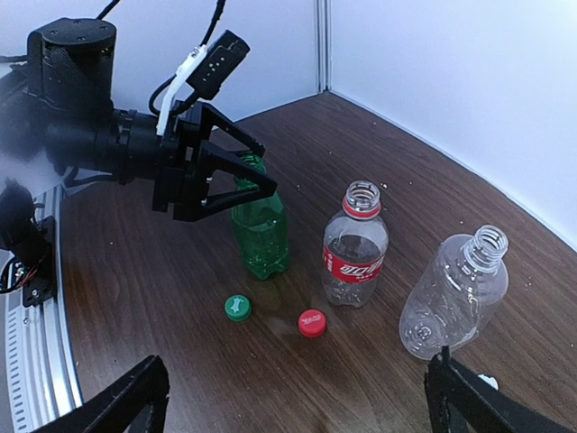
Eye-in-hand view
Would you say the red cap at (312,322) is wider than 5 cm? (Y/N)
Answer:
N
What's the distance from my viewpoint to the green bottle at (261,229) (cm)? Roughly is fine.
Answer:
30 cm
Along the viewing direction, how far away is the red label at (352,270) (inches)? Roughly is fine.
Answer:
11 in
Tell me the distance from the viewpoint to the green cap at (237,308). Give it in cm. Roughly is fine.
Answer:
33 cm
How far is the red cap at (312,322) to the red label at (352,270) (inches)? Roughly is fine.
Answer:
3 in
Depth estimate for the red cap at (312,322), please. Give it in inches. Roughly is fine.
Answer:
12 in
